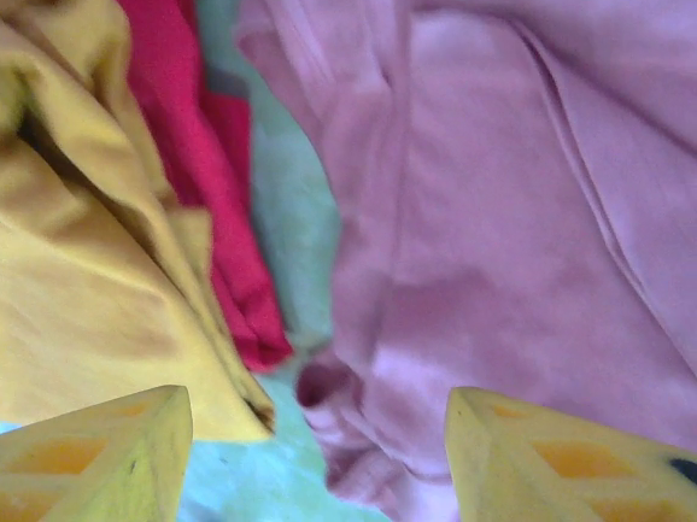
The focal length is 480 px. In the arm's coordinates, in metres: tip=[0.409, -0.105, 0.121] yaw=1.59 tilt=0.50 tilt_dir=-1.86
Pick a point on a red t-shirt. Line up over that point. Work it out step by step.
Red t-shirt: pixel (203, 148)
Going straight down, the gripper lands at: (444, 225)
Error right in the picture: about -0.080 m
Error up in the picture: about 0.029 m
Picture right, in the arm's axes = (cos(yaw), sin(yaw)) = (cos(1.59), sin(1.59)) = (-0.019, 1.000)
Picture up, in the arm's axes = (-sin(yaw), cos(yaw)) = (-1.000, -0.019)
Move = error right * picture right + error up * picture up = -0.080 * (-0.019, 1.000) + 0.029 * (-1.000, -0.019) = (-0.027, -0.081) m
Goal = tip + move = (0.409, -0.105) + (-0.027, -0.081) = (0.382, -0.186) m
Length of the move = sqrt((-0.027)^2 + (-0.081)^2) = 0.085 m
Lined up before moving (within 0.02 m)? 0.085 >= 0.02, so no
